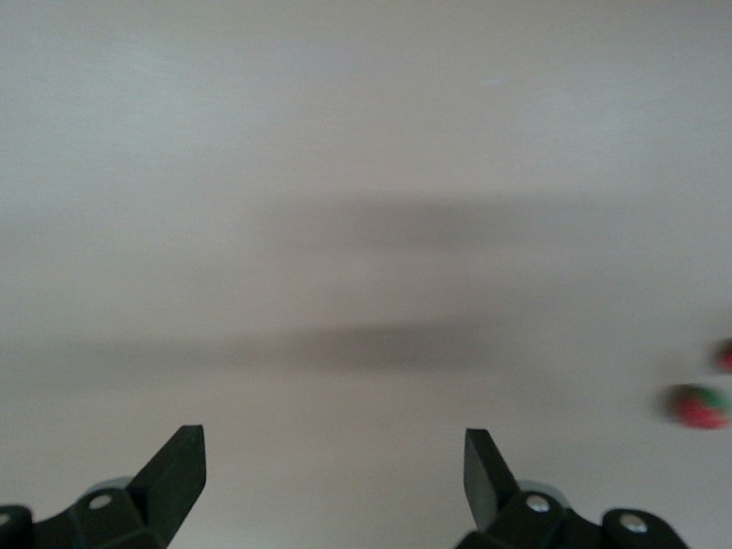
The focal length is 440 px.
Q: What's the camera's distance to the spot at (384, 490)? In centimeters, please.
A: 32.8 centimeters
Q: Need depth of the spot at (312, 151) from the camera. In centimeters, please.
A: 26.6 centimeters
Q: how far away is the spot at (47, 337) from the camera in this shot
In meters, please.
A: 0.277 meters
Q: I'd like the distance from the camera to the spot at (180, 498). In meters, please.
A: 0.129 meters
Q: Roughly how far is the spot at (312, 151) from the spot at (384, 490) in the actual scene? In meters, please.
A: 0.247 meters
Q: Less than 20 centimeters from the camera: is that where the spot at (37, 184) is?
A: No
